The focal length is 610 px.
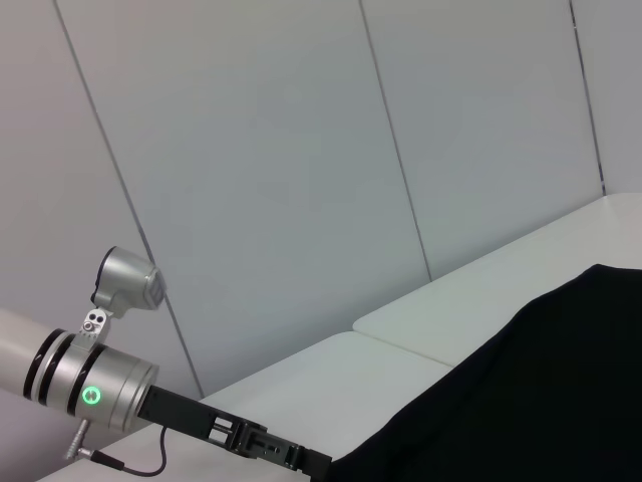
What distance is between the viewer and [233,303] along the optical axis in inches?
32.97

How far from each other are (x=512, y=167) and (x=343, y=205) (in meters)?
0.310

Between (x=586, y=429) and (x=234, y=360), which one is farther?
(x=234, y=360)

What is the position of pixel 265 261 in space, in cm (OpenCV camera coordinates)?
(-8.6, 2.6, 84.8)

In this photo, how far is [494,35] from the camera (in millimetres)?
946

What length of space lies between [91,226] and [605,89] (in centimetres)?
82.2

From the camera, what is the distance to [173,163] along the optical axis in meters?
0.777

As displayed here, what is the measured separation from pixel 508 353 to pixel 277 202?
1.218 feet

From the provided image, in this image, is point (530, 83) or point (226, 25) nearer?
point (226, 25)

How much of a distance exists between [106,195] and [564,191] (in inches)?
29.33

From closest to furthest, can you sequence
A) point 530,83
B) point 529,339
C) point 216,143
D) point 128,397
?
point 128,397 < point 529,339 < point 216,143 < point 530,83

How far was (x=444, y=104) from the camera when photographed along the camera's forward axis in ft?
3.051

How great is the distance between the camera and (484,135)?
96.9cm

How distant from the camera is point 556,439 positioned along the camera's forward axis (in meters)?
0.488

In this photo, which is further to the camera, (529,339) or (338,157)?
(338,157)

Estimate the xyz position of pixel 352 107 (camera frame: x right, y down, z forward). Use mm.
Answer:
(37, -193, 869)

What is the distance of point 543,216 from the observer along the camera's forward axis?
1045 millimetres

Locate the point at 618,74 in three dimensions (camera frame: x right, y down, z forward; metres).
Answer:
(0.465, -0.268, 0.980)

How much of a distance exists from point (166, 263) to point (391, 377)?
1.075 ft

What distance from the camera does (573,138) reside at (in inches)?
41.09

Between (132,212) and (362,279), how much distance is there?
34.6 centimetres

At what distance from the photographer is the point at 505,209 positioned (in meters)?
1.009

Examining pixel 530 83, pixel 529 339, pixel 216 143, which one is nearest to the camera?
pixel 529 339
